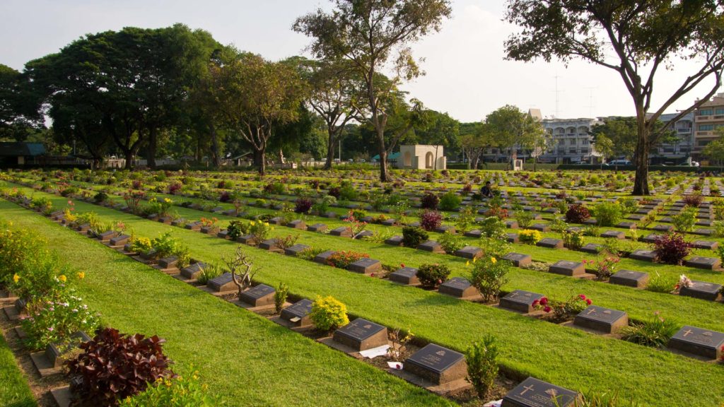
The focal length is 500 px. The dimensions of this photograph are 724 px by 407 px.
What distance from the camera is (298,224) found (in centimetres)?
1405

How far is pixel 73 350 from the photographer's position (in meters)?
5.16

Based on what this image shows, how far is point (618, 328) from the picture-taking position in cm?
587

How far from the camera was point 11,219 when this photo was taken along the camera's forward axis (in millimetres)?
14516

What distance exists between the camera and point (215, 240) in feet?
38.7

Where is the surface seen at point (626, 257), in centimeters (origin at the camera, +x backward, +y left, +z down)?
(-995, -527, 108)

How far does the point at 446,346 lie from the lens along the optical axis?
5.43 meters

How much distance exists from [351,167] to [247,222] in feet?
142

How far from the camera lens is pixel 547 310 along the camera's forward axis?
233 inches

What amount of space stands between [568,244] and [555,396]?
7.66 metres

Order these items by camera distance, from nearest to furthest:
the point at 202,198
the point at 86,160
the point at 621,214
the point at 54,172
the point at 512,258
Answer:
the point at 512,258, the point at 621,214, the point at 202,198, the point at 54,172, the point at 86,160

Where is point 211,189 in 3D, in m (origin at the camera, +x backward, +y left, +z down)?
(-24.97, 7.51, -0.72)

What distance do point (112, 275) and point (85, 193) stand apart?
15.7m

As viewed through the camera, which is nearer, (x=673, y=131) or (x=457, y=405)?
(x=457, y=405)

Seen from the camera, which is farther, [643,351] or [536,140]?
[536,140]

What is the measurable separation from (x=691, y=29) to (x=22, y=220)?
25.7m

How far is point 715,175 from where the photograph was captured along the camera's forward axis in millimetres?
44375

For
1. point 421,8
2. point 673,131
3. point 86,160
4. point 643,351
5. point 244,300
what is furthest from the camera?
point 673,131

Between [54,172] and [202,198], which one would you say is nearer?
[202,198]

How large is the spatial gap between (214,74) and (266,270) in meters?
32.6

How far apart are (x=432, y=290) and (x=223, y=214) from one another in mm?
10780

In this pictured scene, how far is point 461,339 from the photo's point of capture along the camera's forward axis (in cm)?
563

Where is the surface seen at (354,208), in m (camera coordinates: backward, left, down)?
(-18.12, 0.27, 0.19)
